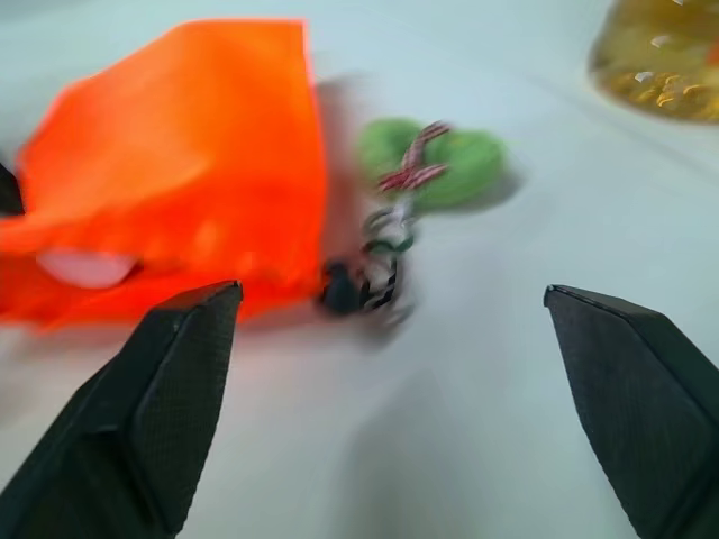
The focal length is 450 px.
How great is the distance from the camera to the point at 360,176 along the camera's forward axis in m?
0.220

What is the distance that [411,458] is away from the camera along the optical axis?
13.2cm

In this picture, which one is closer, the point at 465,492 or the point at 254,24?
the point at 465,492

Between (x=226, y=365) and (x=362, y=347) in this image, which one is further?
(x=362, y=347)

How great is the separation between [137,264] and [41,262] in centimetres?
3.2

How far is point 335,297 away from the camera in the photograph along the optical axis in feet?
0.540

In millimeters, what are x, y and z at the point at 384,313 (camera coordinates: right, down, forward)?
(12, 17, 167)

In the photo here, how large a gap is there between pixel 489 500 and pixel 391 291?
0.079 meters

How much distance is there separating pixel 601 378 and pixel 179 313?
0.074 m

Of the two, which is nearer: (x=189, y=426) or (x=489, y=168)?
(x=189, y=426)

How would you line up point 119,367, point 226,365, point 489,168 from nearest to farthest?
1. point 119,367
2. point 226,365
3. point 489,168

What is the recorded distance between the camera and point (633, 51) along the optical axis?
10.37 inches

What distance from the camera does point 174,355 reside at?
66mm

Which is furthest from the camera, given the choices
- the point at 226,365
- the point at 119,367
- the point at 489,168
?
the point at 489,168

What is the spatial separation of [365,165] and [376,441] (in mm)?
126

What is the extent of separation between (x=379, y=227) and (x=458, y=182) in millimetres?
44

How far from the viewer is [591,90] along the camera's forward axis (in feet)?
0.928

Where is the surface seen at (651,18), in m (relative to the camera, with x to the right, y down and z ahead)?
(0.169, -0.142, 0.250)

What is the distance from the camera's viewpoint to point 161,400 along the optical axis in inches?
2.46

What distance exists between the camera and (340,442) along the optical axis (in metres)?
0.135

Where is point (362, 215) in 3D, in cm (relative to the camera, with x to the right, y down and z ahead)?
(0.4, -2.4, 20.2)

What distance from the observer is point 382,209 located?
0.669 feet
